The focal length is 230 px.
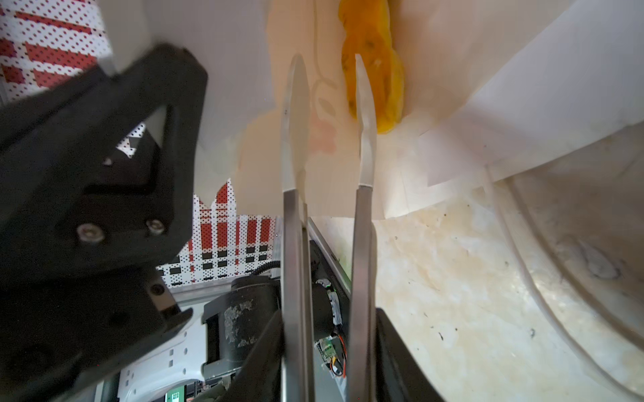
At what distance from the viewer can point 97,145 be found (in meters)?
0.065

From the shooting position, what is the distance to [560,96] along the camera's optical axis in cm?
10.7

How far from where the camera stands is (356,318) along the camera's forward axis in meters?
0.072

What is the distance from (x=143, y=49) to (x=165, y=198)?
0.055 metres

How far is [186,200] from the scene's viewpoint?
10.0cm

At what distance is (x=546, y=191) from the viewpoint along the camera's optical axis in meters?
0.113

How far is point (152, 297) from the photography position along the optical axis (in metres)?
0.097

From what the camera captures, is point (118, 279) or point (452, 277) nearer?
point (118, 279)

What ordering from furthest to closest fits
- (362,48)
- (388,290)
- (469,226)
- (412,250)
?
(388,290) > (412,250) > (362,48) > (469,226)

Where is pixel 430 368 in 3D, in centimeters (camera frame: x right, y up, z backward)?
(8.2, -12.6, -17.6)

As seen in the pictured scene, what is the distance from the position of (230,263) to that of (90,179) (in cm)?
57.9

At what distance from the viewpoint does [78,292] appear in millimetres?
77

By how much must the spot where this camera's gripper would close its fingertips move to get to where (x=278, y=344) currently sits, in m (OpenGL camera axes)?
(-0.014, 0.007, 0.024)

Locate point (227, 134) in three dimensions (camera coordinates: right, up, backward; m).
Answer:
(-0.047, 0.028, -0.107)

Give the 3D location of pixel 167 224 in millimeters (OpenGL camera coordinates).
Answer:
(-70, -12, -99)

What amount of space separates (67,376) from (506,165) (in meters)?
0.202

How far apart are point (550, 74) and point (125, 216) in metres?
0.199

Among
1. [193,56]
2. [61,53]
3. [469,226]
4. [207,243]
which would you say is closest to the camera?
[193,56]

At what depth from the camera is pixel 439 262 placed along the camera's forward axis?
0.167 metres

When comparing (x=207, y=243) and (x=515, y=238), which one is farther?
(x=207, y=243)

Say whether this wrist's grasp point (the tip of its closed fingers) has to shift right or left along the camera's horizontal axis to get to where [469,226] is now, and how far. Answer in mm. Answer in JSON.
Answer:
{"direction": "right", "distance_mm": 95}

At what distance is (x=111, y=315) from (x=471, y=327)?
189mm

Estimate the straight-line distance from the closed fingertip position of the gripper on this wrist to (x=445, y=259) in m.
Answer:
0.111

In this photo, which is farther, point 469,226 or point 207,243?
point 207,243

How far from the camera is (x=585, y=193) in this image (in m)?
0.101

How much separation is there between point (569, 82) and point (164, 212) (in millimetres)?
192

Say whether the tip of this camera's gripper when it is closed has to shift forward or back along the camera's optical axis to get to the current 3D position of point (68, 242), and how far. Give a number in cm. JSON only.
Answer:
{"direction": "back", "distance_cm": 2.4}
